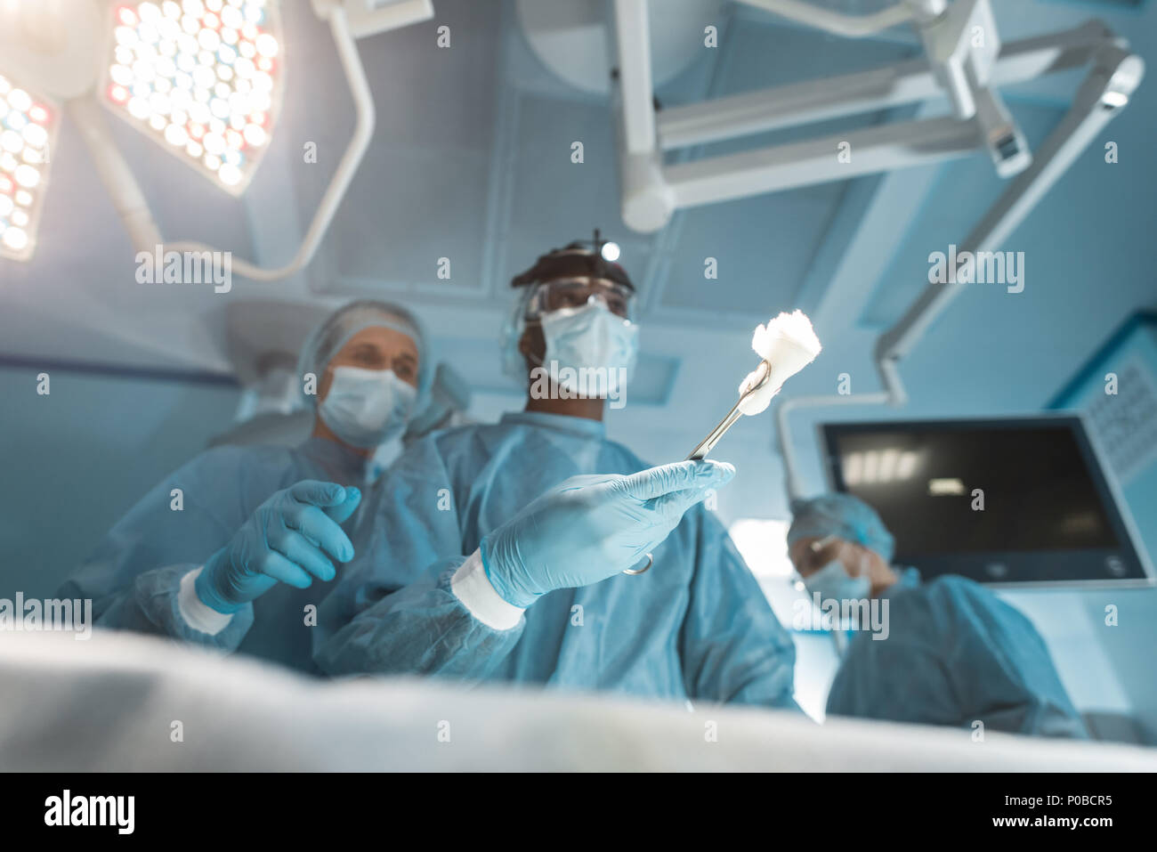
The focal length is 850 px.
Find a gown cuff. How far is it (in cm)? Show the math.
Location: (481, 595)
Opposite edges: (456, 572), (516, 625)
Apparent span = √((516 - 456)² + (625 - 572)²) = 80 px
Real span ≈ 7.2 cm
Depth = focal length × real span / apparent span = 850 × 7.2 / 80 = 76.5 cm
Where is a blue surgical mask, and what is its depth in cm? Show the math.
Location: (591, 342)
Opposite edges: (540, 320), (635, 358)
Apparent span = √((635 - 540)² + (358 - 320)²) = 102 px
Real span ≈ 12.6 cm
Depth = focal length × real span / apparent span = 850 × 12.6 / 102 = 105.0 cm
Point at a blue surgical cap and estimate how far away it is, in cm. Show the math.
Location: (354, 324)
Opposite edges: (305, 339), (424, 338)
Apparent span = √((424 - 305)² + (339 - 338)²) = 119 px
Real span ≈ 17.9 cm
Depth = focal length × real span / apparent span = 850 × 17.9 / 119 = 127.9 cm
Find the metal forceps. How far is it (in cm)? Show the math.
Location: (716, 439)
Opposite edges: (629, 573), (766, 362)
Apparent span = √((766 - 629)² + (573 - 362)²) = 252 px
Real span ≈ 20.8 cm
Depth = focal length × real span / apparent span = 850 × 20.8 / 252 = 70.2 cm
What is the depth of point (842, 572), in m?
1.54
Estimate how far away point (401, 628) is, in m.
0.77
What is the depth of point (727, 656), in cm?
95.1
